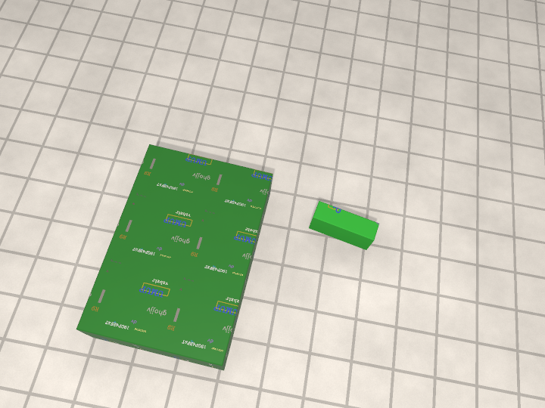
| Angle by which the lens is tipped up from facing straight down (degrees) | 24 degrees |
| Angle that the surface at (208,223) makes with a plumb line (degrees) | 90 degrees |
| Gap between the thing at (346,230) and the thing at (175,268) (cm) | 4.7 cm |
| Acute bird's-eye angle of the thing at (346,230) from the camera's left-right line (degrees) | 21 degrees |
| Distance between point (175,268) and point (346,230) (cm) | 16.2 cm |
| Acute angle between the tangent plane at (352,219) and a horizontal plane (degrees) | 0 degrees |
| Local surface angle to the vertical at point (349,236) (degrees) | 0 degrees |
